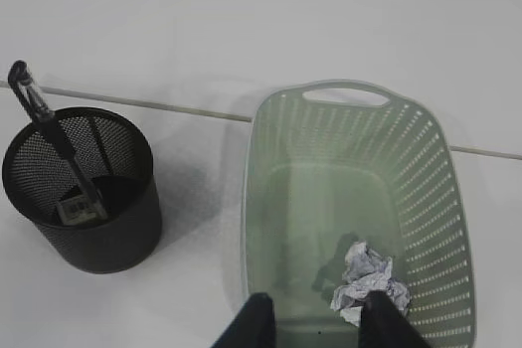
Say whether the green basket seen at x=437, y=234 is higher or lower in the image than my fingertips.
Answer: higher
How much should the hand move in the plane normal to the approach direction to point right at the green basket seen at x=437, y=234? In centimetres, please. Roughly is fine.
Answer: 10 cm to the right, 11 cm down
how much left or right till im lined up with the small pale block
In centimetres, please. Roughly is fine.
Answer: 17 cm to the left
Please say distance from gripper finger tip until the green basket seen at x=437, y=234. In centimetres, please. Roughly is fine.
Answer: 27 cm
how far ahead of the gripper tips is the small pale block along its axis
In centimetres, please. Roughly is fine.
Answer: 24 cm
